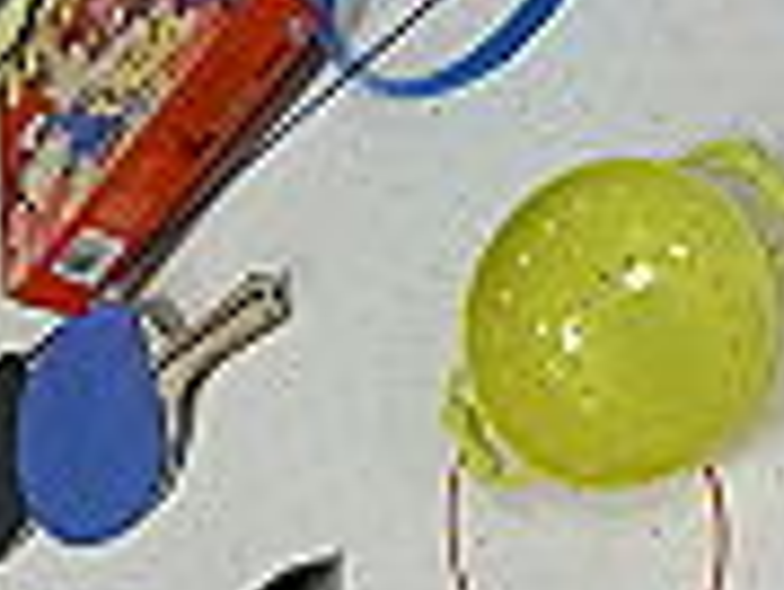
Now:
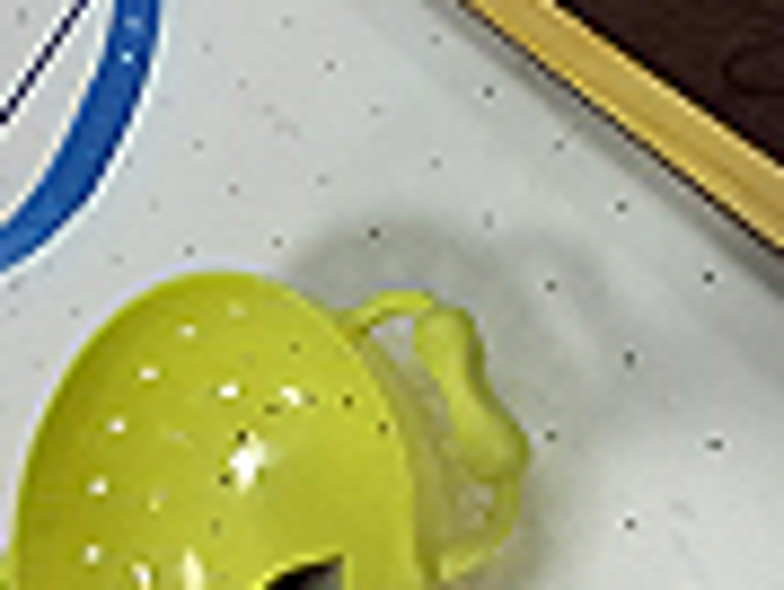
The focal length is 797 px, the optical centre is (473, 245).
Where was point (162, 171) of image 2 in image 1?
[574, 52]
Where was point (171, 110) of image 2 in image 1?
[590, 10]
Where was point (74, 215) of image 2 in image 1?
[494, 70]
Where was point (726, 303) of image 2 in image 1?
out of view
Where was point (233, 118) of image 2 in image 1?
[640, 26]
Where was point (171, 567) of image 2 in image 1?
[545, 305]
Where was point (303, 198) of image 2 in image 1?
[685, 92]
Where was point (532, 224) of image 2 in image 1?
out of view
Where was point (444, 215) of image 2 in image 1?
out of view
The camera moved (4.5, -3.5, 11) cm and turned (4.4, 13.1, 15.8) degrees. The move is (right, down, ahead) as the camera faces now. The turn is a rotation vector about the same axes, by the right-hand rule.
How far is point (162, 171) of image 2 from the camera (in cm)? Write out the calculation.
In image 1: (574, 52)
Lens distortion: small
Without the rotation = (574, 52) rotated by (-4.4, -13.1, -15.8) degrees = (346, 120)
Parallax in x = 346 - 162 = 184 px
Pixels from centre = 346 - 473 = -127 px
Depth = (focal length · move right - pixels from centre · move ahead) / parallax = (797 · 4.5 - (-127) · 11) / 184 = (3586.5 - (-1397)) / 184 = 4983.5 / 184 = 27.1 cm
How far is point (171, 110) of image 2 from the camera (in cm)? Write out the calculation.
In image 1: (590, 10)
Lens distortion: small
Without the rotation = (590, 10) rotated by (-4.4, -13.1, -15.8) degrees = (350, 77)
Parallax in x = 350 - 171 = 179 px
Pixels from centre = 350 - 473 = -123 px
Depth = (focal length · move right - pixels from centre · move ahead) / parallax = (797 · 4.5 - (-123) · 11) / 179 = (3586.5 - (-1353)) / 179 = 4939.5 / 179 = 27.6 cm
